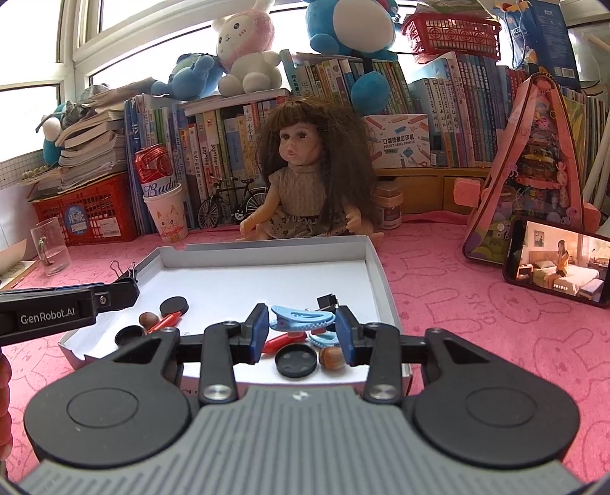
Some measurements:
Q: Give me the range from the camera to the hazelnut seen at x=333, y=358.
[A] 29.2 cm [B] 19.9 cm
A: [B] 19.9 cm
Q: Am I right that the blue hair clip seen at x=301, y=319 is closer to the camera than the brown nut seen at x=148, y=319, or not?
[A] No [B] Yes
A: [B] Yes
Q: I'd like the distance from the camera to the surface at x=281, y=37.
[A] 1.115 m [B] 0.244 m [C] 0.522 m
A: [C] 0.522 m
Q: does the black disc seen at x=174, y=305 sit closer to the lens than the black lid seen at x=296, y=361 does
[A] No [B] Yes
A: [A] No
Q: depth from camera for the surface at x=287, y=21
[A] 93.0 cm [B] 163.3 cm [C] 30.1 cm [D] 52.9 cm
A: [D] 52.9 cm
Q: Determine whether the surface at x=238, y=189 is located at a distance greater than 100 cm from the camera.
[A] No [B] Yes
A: [A] No
